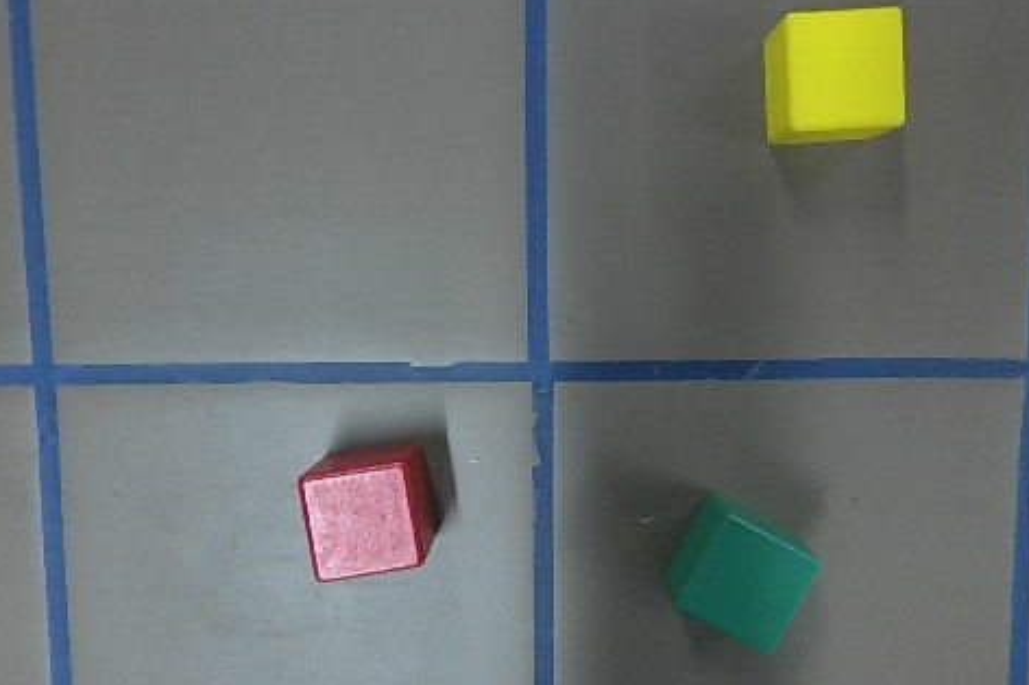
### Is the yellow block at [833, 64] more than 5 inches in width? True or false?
False

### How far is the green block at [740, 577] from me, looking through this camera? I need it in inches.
It's about 17.7 inches away.

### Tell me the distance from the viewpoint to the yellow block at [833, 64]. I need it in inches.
16.8 inches, roughly.

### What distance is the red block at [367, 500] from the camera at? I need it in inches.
Maybe 17.7 inches.

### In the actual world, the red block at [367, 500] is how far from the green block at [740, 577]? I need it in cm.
They're about 16.9 centimetres apart.

